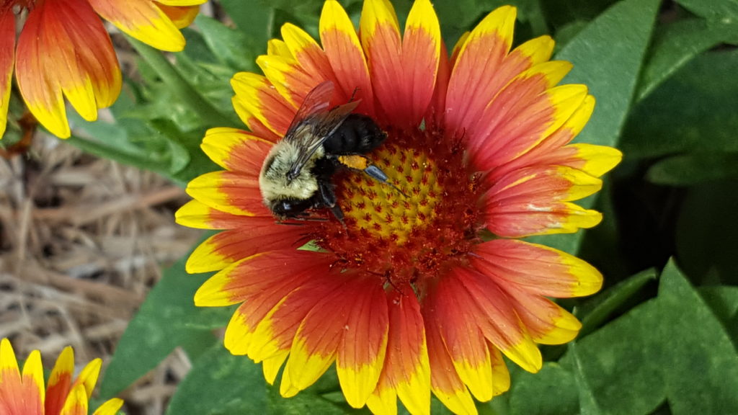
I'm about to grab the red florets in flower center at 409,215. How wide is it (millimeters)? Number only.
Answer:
23
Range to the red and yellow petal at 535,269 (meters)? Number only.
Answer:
0.145
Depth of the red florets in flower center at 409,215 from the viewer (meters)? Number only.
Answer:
0.164
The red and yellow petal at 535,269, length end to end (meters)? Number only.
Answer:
0.016
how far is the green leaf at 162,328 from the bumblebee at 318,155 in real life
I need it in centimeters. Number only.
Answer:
5.7
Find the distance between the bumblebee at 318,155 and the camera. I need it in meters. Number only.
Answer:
0.159
